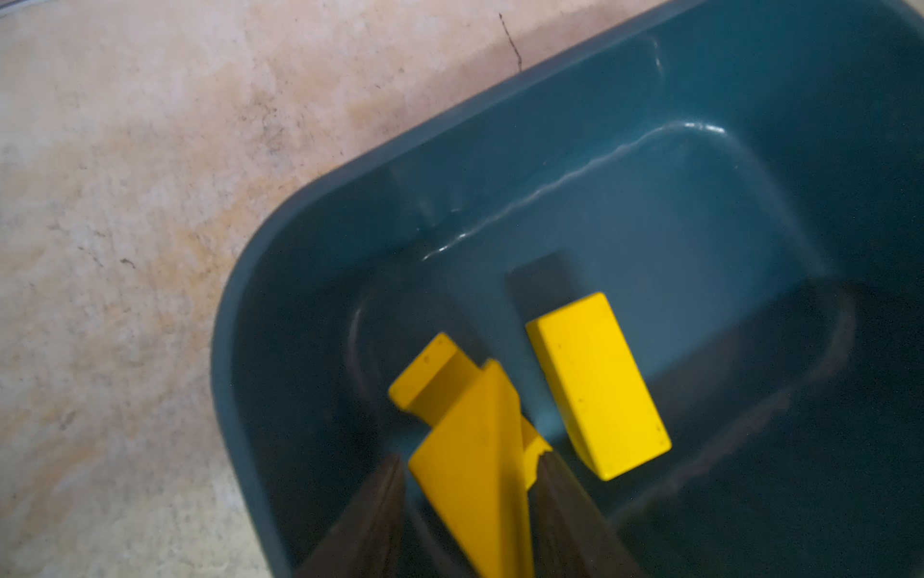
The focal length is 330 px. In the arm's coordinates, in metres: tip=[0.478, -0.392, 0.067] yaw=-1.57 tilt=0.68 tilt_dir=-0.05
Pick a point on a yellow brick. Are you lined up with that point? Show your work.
Yellow brick: at (597, 386)
Where the gripper would land if lowered vertically: (467, 469)
Gap right in the picture: about 0.048 m
Gap up in the picture: about 0.021 m
Picture right, in the arm's axes = (cos(yaw), sin(yaw)) = (cos(-1.57), sin(-1.57)) = (0.001, -1.000)
Picture up, in the arm's axes = (-sin(yaw), cos(yaw)) = (1.000, 0.001)
Move = gap right * picture right + gap up * picture up = 0.048 * (0.001, -1.000) + 0.021 * (1.000, 0.001) = (0.021, -0.048) m
Target = tip + move = (0.478, -0.392) + (0.021, -0.048) = (0.499, -0.440) m
Distance to move = sqrt(0.021^2 + (-0.048)^2) = 0.052 m
Lined up (within 0.02 m)? 0.052 >= 0.02, so no
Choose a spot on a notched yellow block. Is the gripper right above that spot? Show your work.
Notched yellow block: at (430, 381)
Where the gripper would land if lowered vertically: (467, 469)
Gap right in the picture: about -0.013 m
Gap up in the picture: about 0.023 m
Picture right, in the arm's axes = (cos(yaw), sin(yaw)) = (cos(-1.57), sin(-1.57)) = (0.001, -1.000)
Picture up, in the arm's axes = (-sin(yaw), cos(yaw)) = (1.000, 0.001)
Move = gap right * picture right + gap up * picture up = -0.013 * (0.001, -1.000) + 0.023 * (1.000, 0.001) = (0.023, 0.013) m
Target = tip + move = (0.478, -0.392) + (0.023, 0.013) = (0.501, -0.379) m
Distance to move = sqrt(0.023^2 + 0.013^2) = 0.026 m
Lined up (within 0.02 m)? 0.026 >= 0.02, so no
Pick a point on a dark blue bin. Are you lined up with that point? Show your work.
Dark blue bin: at (351, 170)
Where the gripper would land if lowered vertically: (467, 469)
Gap right in the picture: about -0.033 m
Gap up in the picture: about 0.079 m
Picture right, in the arm's axes = (cos(yaw), sin(yaw)) = (cos(-1.57), sin(-1.57)) = (0.001, -1.000)
Picture up, in the arm's axes = (-sin(yaw), cos(yaw)) = (1.000, 0.001)
Move = gap right * picture right + gap up * picture up = -0.033 * (0.001, -1.000) + 0.079 * (1.000, 0.001) = (0.079, 0.033) m
Target = tip + move = (0.478, -0.392) + (0.079, 0.033) = (0.557, -0.359) m
Distance to move = sqrt(0.079^2 + 0.033^2) = 0.086 m
Lined up (within 0.02 m)? 0.086 >= 0.02, so no
